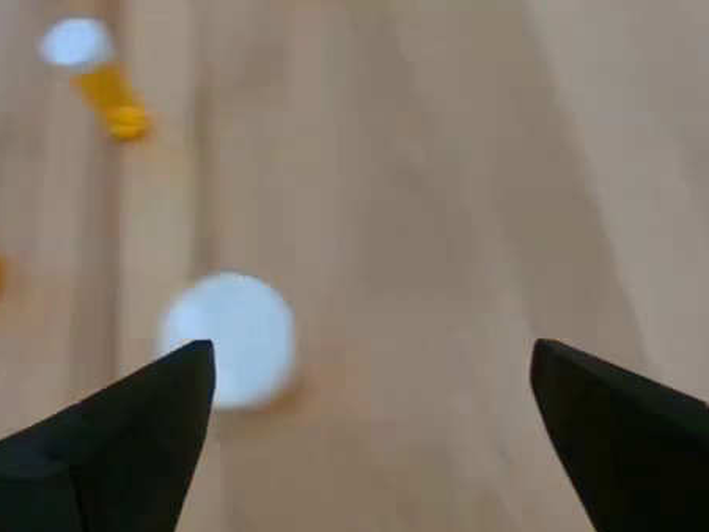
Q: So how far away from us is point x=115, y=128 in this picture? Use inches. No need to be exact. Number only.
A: 10
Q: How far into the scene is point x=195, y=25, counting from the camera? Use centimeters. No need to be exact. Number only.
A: 30
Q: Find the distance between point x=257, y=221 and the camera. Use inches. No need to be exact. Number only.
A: 10
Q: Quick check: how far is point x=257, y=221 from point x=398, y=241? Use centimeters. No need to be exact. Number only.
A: 7
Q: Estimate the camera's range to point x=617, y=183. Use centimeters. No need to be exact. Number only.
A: 25
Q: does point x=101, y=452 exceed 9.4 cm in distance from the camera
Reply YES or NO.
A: NO
